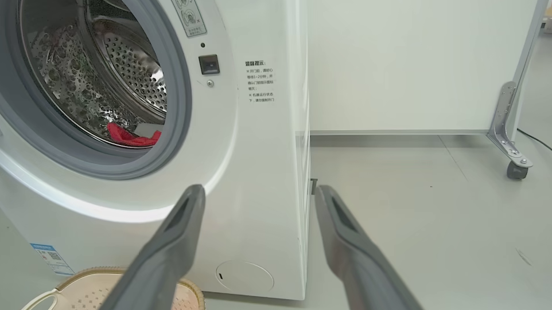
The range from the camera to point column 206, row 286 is 501 mm.
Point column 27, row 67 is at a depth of 412 mm.
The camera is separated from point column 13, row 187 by 421 mm.
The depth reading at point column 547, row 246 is 602 mm.
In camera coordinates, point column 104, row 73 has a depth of 649 mm.
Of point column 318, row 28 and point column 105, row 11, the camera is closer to point column 105, row 11.
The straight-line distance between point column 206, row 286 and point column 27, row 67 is 471 mm.
